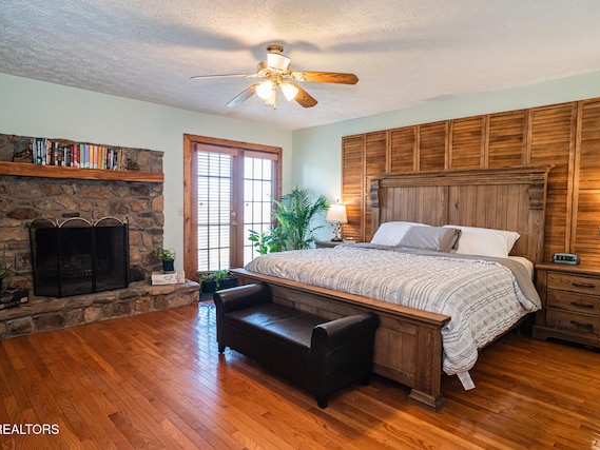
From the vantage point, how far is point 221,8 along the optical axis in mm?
2411

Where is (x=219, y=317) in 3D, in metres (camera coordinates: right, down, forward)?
(-0.70, 0.81, 3.16)

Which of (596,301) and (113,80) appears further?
(113,80)

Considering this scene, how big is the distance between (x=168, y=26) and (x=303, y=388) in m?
2.77

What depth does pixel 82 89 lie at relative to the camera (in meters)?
4.23

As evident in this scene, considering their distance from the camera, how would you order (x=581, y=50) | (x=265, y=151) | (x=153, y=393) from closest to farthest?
(x=153, y=393) < (x=581, y=50) < (x=265, y=151)

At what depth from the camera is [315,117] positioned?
17.9ft

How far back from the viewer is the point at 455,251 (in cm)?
394

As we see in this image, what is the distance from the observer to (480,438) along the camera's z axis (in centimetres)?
206

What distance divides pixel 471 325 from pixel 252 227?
418 cm

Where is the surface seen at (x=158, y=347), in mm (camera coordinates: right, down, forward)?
(-1297, 1123, 3336)

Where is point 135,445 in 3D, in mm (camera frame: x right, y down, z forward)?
(-899, 1205, 1987)

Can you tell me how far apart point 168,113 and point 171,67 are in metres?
1.57

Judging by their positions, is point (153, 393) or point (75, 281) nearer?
point (153, 393)

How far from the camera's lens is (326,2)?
233 centimetres

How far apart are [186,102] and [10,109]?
73.1 inches

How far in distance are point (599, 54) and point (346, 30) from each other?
2.28m

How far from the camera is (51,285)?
158 inches

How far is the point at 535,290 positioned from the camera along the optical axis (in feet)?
11.0

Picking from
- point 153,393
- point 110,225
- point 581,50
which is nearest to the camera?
point 153,393

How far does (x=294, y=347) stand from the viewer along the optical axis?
96.3 inches

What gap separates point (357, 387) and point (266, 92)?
2397 millimetres

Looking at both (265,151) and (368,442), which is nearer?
(368,442)
